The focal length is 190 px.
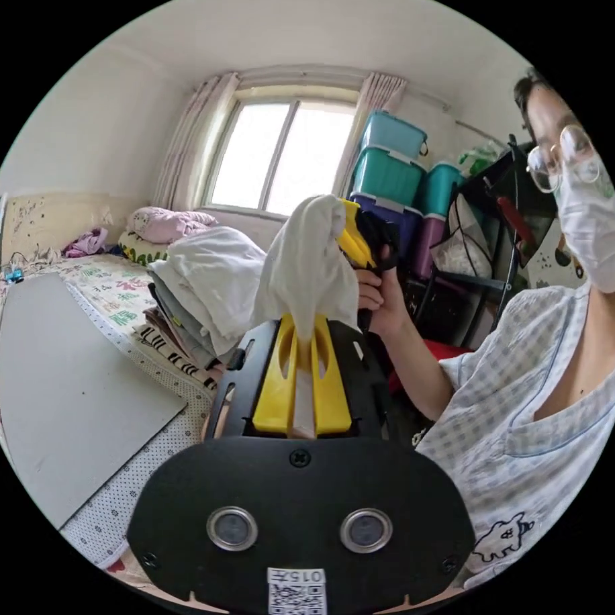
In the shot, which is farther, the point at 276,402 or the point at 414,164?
the point at 414,164

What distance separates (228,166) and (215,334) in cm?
218.7

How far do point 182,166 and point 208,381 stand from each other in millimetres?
2210

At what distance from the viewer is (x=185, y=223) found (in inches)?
42.39

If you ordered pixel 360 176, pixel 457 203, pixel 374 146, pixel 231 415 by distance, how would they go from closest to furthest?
pixel 231 415 → pixel 457 203 → pixel 374 146 → pixel 360 176

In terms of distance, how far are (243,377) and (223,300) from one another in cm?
35.0

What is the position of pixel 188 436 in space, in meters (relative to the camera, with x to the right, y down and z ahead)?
(-0.205, 0.222, 0.240)

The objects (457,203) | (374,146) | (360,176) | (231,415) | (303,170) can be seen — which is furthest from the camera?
(303,170)

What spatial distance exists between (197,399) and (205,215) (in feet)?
4.830

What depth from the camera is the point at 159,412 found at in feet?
0.784

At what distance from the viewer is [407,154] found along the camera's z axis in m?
0.770

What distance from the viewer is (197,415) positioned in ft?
0.928

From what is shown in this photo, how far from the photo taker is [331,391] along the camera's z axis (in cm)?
7.2

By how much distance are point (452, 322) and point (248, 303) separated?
1070 millimetres

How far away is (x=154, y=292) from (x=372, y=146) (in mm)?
1210

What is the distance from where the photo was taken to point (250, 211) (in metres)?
1.634

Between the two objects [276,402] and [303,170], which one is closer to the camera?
[276,402]

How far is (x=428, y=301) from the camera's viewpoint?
0.850 metres

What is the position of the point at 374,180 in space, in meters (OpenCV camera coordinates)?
(0.365, -0.680, 0.843)

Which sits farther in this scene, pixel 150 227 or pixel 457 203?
pixel 150 227

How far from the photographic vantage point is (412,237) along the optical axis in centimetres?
90.8

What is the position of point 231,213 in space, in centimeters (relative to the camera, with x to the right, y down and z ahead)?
(-70.9, -87.6, 154.9)

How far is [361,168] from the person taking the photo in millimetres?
907
